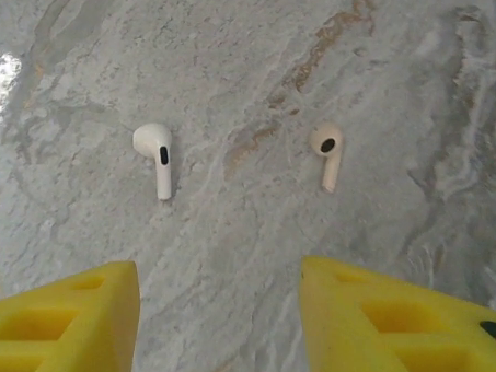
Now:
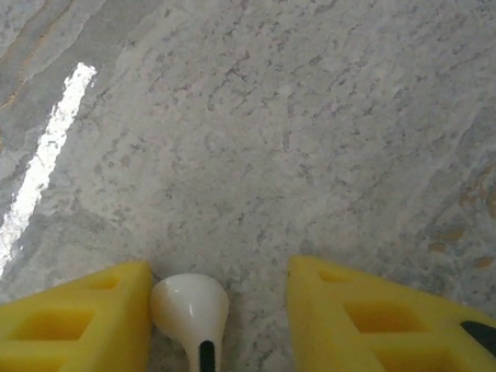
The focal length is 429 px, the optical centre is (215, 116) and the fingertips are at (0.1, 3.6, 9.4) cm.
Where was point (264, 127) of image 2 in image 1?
[183, 54]
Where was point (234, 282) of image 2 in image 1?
[174, 131]
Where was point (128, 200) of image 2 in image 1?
[115, 95]
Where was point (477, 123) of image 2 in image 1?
[289, 46]
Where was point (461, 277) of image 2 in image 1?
[284, 120]
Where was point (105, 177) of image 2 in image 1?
[102, 85]
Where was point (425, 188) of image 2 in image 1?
[265, 79]
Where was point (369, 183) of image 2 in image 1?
[238, 78]
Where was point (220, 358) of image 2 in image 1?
[170, 155]
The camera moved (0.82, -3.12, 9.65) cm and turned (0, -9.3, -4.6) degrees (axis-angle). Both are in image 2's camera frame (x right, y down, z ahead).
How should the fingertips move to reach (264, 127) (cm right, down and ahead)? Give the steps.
Match in image 1: (183, 54)
Lens distortion: small
Without the rotation = (183, 54) rotated by (0, 9.3, 4.6) degrees = (258, 54)
Disparity in y = 54 - 127 = -73 px
Pixels from centre = 54 - 116 = -62 px
Depth = (focal length * move down - pixels from centre * move ahead) / disparity = (429 * (-3.12) - (-62) * 9.65) / (-73) = (-1338.48 - (-598.3)) / (-73) = -740.18 / (-73) = 10.1 cm
Right of the camera = (x - centre x) * depth / focal length = (264 - 215) * 10.1 / 429 = 1.2 cm
Down from the camera = (y - centre y) * depth / focal length = (127 - 116) * 10.1 / 429 = 0.3 cm
From the fingertips = (right, down, depth) - fingertips = (1.2, 0.3, 10.1) - (0.1, 3.6, 9.4) = (1.1, -3.3, 0.7) cm
Between the fingers? no
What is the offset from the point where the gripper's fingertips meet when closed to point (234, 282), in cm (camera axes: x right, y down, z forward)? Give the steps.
Match in image 1: (174, 131)
Lens distortion: small
Without the rotation = (174, 131) rotated by (0, 9.3, 4.6) degrees = (243, 130)
Disparity in y = 130 - 282 = -152 px
Pixels from centre = 130 - 116 = 14 px
Depth = (focal length * move down - pixels from centre * move ahead) / disparity = (429 * (-3.12) - 14 * 9.65) / (-152) = (-1338.48 - 135.1) / (-152) = -1473.58 / (-152) = 9.7 cm
Right of the camera = (x - centre x) * depth / focal length = (234 - 215) * 9.7 / 429 = 0.4 cm
Down from the camera = (y - centre y) * depth / focal length = (282 - 116) * 9.7 / 429 = 3.8 cm
From the fingertips = (right, down, depth) - fingertips = (0.4, 3.8, 9.7) - (0.1, 3.6, 9.4) = (0.3, 0.2, 0.3) cm
Between the fingers? yes
